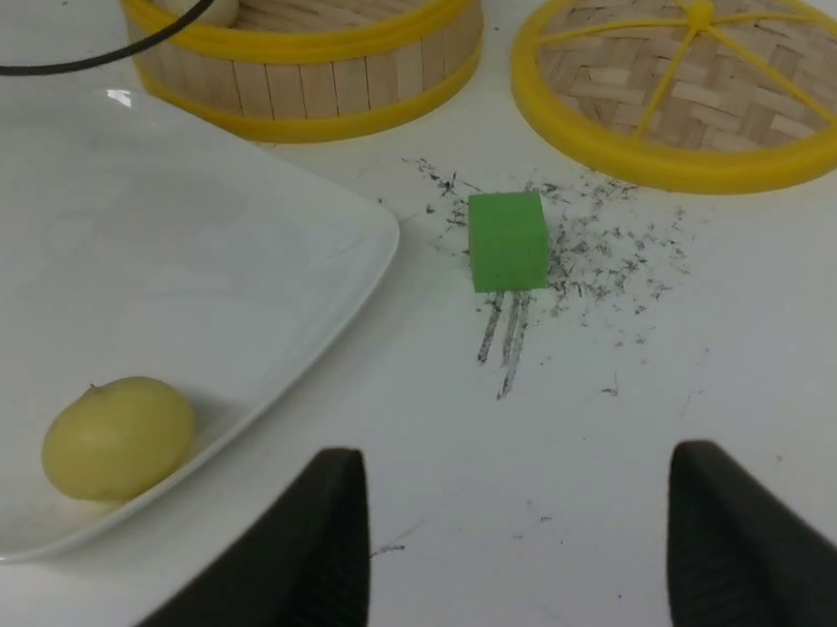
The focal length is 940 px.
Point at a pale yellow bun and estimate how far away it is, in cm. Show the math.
Location: (119, 438)
Opposite edges: (81, 396), (156, 485)
Apparent span = sqrt((156 - 81)^2 + (485 - 396)^2) = 116 px
True span ≈ 4.2 cm
Distance from the camera = focal length * true span / apparent span = 940 * 4.2 / 116 = 34.0 cm
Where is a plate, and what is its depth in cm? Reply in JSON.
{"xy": [293, 224], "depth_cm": 47.8}
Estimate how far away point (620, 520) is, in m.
0.365
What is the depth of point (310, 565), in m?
0.088
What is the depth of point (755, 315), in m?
0.446
